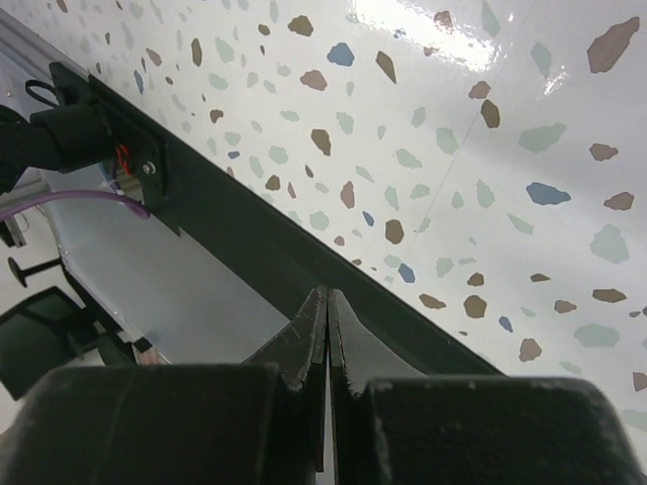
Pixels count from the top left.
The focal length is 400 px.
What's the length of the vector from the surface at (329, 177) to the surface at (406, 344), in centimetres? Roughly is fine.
14
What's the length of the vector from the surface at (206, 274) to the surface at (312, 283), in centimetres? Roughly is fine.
17
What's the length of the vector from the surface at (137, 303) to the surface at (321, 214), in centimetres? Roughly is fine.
52
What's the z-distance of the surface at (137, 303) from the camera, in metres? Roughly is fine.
0.68
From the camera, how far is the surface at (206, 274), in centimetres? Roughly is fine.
46
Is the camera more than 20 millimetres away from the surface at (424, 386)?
yes
